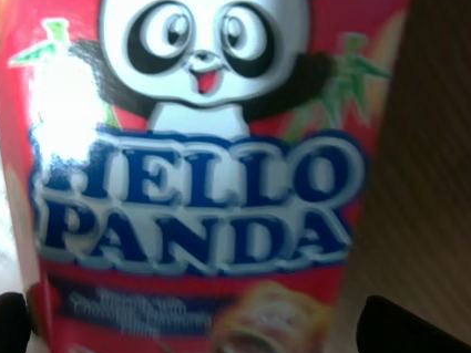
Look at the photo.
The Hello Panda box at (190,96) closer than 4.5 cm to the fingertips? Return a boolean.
False
